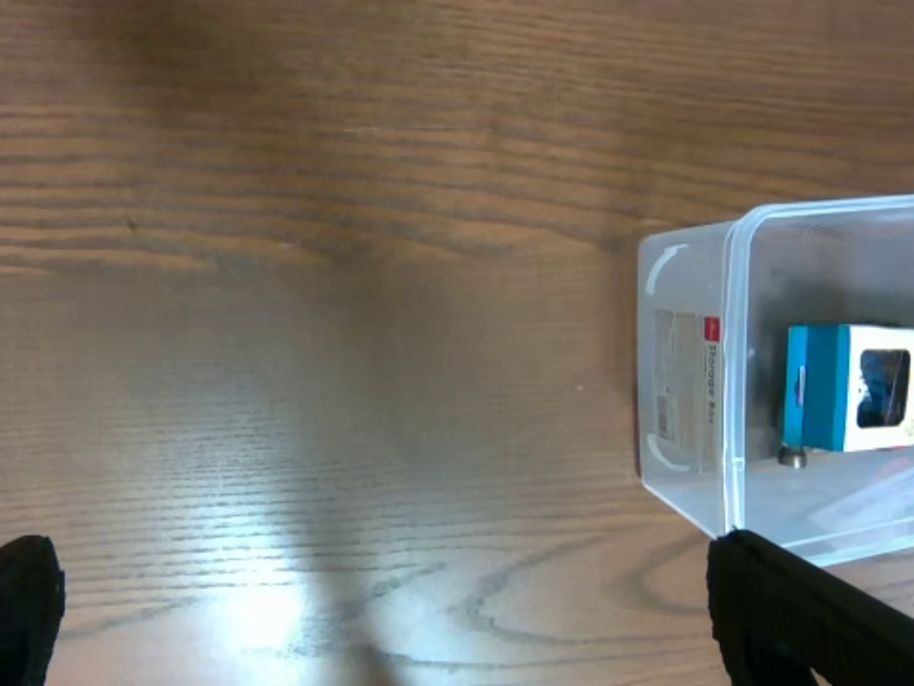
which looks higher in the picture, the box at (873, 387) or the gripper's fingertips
The box at (873, 387).

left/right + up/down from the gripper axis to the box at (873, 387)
28.2 cm right and 11.6 cm down.

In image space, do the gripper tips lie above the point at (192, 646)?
Yes.

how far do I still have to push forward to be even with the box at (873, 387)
25.3 cm.

